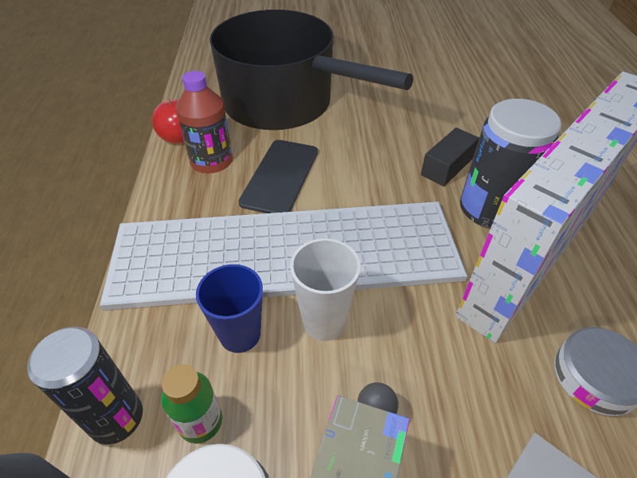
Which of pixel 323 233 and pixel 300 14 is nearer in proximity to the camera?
pixel 323 233

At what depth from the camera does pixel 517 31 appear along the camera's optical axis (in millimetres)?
1026

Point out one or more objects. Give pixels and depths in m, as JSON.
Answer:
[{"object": "phone", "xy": [279, 178], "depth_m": 0.693}, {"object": "pot", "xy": [283, 84], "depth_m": 0.723}, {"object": "can", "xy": [599, 370], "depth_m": 0.463}, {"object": "cup", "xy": [229, 299], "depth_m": 0.517}]

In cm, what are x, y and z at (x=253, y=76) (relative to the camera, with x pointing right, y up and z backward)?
(-9.8, 24.6, -71.3)

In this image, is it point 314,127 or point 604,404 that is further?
point 314,127

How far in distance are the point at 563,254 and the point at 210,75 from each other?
688 mm

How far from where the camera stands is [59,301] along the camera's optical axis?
1.416 metres

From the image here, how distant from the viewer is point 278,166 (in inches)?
27.94

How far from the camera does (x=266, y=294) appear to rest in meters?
0.556

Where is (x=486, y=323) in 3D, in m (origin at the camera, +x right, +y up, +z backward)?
(0.183, -0.093, -0.513)

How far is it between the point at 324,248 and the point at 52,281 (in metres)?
1.290

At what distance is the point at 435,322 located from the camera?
54.0cm

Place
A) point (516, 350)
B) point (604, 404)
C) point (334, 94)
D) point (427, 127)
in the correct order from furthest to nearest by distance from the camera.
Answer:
point (334, 94), point (427, 127), point (516, 350), point (604, 404)

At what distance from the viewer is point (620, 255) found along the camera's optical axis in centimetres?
60.6

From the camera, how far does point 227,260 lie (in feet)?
1.895

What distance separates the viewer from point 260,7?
110.7 centimetres

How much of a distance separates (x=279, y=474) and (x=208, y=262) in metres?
0.259

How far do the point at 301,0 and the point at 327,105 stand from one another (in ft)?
1.522
